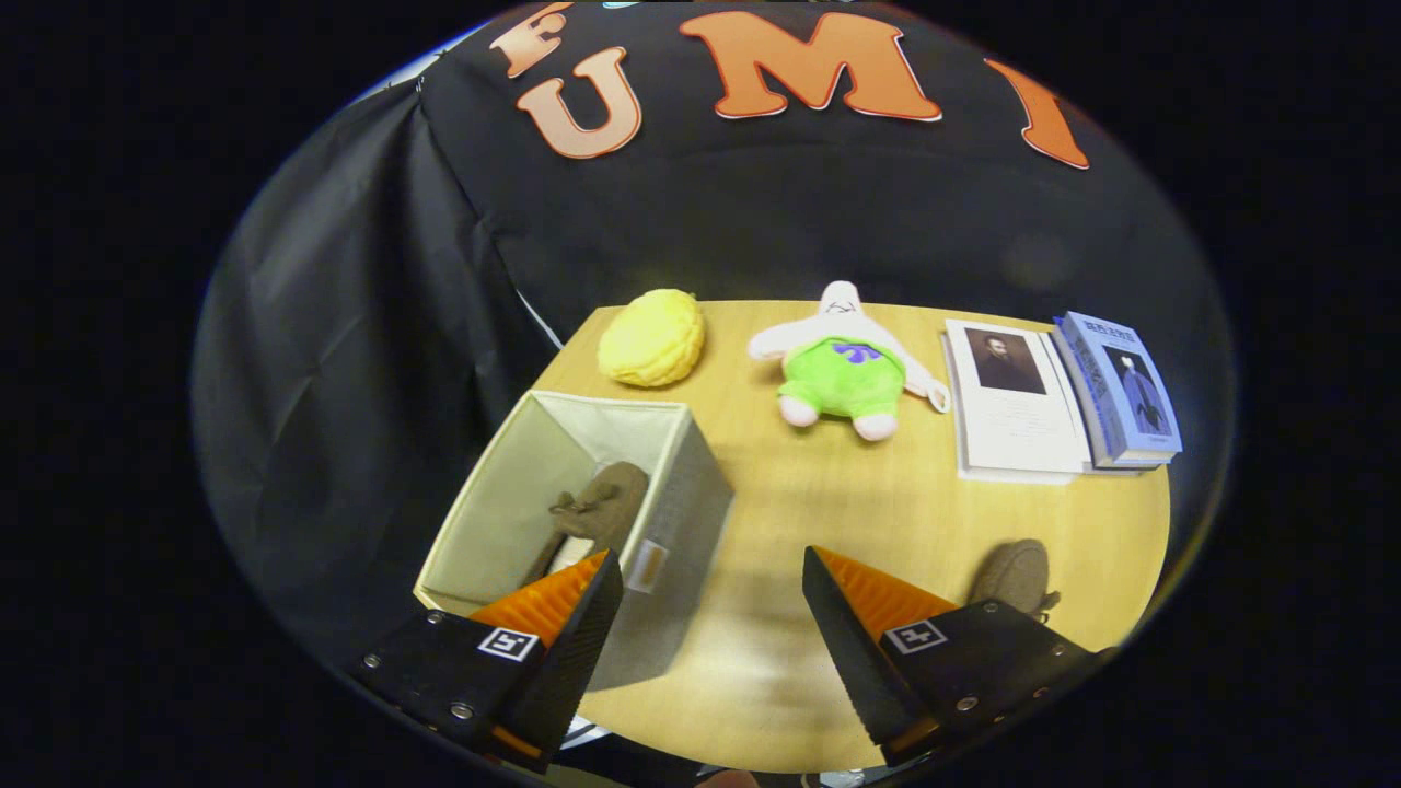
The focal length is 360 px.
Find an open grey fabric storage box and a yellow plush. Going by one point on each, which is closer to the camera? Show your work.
Open grey fabric storage box: pixel (684, 513), depth ≈ 26.3 cm
Yellow plush: pixel (652, 337), depth ≈ 45.6 cm
Depths: 26.3 < 45.6
Closer to the camera: open grey fabric storage box
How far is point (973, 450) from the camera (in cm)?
30.0
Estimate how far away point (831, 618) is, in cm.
9.9
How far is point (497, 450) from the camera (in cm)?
29.3
